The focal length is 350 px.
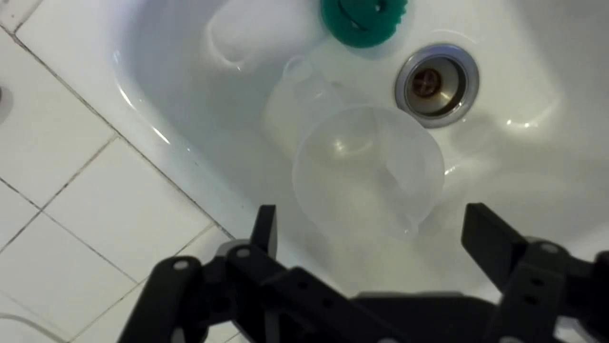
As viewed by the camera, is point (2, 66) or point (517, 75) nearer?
point (2, 66)

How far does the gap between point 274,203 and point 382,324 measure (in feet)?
0.979

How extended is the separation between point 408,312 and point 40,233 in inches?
14.34

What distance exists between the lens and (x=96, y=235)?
12.93 inches

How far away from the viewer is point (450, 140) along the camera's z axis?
1.678 feet

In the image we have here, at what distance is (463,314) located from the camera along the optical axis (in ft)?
0.292

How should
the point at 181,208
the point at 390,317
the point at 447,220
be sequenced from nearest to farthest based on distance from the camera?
the point at 390,317 → the point at 181,208 → the point at 447,220

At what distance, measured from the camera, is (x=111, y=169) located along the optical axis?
30.2 centimetres

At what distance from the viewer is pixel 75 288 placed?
35.3 centimetres

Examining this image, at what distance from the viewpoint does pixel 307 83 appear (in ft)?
1.541

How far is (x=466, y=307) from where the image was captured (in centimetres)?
9.1

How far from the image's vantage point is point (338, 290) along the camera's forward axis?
0.375 metres

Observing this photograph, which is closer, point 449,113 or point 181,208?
point 181,208

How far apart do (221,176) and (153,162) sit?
0.057 m

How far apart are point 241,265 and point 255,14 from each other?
0.396 m

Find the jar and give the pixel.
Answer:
(367, 167)

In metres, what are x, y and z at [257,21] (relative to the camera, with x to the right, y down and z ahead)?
(-0.062, -0.190, 0.435)

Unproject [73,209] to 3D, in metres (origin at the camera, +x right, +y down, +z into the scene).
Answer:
(-0.212, 0.033, 0.318)
